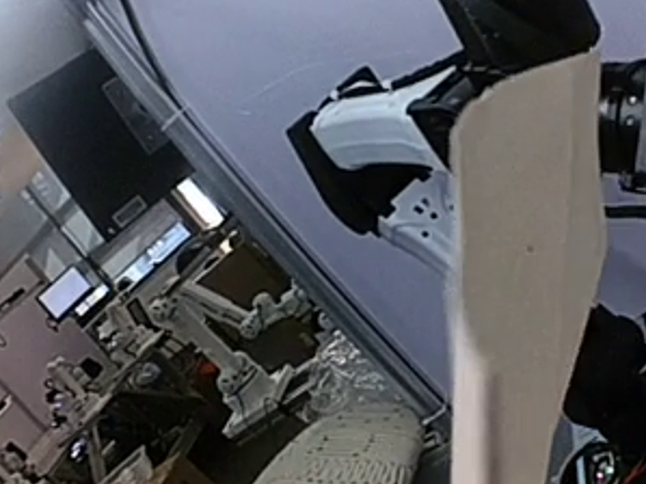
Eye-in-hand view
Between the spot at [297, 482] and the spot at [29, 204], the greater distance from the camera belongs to the spot at [29, 204].
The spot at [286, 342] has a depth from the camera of 1.45 m.
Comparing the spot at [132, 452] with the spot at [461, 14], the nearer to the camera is the spot at [461, 14].
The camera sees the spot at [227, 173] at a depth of 0.83 m.
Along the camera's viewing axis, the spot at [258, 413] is 1.47 m out.
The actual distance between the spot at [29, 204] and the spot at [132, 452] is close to 1.77 m.
